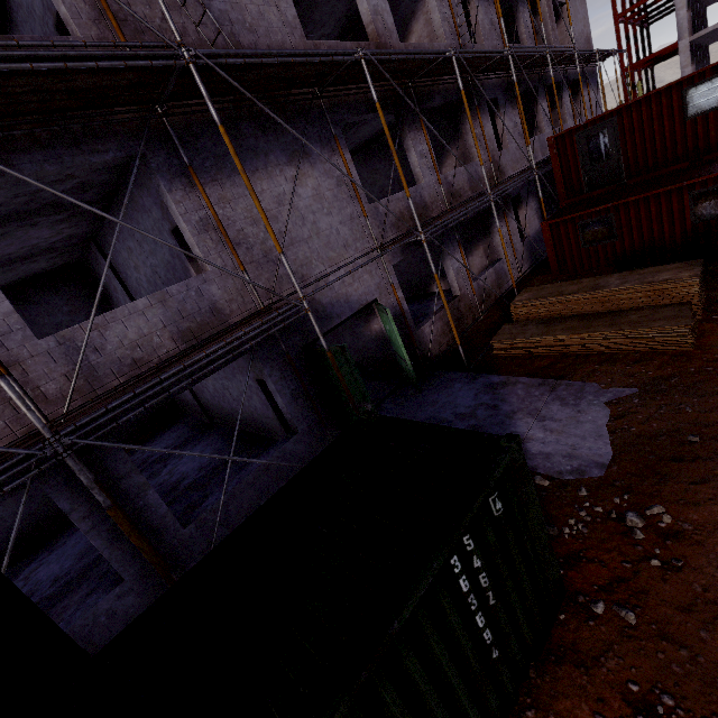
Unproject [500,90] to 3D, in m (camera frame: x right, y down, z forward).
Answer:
(6.14, -11.62, 15.52)

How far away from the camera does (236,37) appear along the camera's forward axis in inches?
298

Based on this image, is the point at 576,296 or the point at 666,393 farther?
the point at 576,296

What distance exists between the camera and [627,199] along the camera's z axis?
11250 mm

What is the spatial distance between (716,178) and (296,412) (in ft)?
42.4

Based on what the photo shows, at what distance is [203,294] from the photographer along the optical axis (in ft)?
23.0

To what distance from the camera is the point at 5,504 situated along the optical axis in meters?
10.8

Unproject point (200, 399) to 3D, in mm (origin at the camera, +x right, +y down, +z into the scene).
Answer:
(-6367, 1642, 14398)

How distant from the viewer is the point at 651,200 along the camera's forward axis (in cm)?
1091

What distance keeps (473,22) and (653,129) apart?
8292mm

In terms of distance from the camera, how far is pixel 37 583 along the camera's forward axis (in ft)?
29.6

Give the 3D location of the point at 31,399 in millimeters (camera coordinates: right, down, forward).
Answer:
(-4686, 587, 5145)

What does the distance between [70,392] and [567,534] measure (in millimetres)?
7685

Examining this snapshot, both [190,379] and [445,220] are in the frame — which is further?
[445,220]

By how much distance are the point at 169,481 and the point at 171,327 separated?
270 inches

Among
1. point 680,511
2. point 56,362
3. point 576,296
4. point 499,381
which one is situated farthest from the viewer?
point 576,296

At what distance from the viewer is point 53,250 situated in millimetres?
11430

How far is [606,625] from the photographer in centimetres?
414

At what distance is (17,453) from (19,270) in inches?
444

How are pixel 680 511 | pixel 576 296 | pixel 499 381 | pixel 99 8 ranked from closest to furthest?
pixel 680 511
pixel 99 8
pixel 499 381
pixel 576 296

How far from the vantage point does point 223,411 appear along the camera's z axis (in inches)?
513

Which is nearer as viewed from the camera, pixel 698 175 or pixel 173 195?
pixel 173 195

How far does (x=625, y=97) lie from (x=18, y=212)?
44.7 meters
